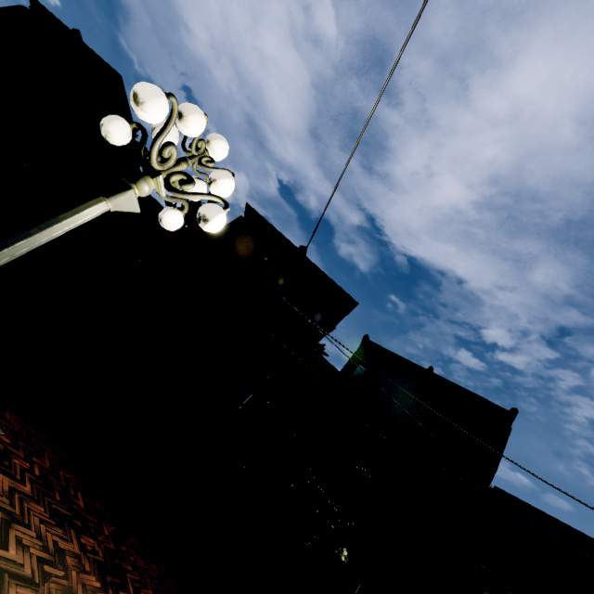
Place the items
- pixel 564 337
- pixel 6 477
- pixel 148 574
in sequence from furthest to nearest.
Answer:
pixel 564 337 > pixel 148 574 > pixel 6 477

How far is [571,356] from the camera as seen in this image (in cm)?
7531

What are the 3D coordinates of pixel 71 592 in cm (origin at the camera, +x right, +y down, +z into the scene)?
(-240, 314, 316)

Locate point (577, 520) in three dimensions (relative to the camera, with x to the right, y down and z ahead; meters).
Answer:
(59.41, 47.23, 62.84)

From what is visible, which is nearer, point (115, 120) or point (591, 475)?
point (115, 120)

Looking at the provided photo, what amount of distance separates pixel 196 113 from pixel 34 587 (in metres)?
4.61

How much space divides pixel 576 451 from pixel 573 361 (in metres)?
21.0

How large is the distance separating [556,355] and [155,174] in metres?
102

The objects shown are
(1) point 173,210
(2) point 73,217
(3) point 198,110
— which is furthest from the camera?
(1) point 173,210

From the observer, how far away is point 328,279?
22.6 meters

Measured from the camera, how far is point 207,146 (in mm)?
2854

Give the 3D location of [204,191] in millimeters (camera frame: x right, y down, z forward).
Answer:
(-972, -1108, 3125)

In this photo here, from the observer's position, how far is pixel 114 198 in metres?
2.35

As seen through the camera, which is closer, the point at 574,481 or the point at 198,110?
the point at 198,110

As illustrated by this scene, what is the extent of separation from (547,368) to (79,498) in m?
100.0

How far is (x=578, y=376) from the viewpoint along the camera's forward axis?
241 ft

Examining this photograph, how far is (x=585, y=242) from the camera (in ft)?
261

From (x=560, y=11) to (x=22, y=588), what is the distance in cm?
13268

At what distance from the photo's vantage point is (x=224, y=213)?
255 cm

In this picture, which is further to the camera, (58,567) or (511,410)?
(511,410)

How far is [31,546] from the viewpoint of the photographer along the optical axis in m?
3.20

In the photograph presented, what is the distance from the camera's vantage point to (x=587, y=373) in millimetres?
72875

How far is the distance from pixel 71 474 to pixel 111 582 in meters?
2.17
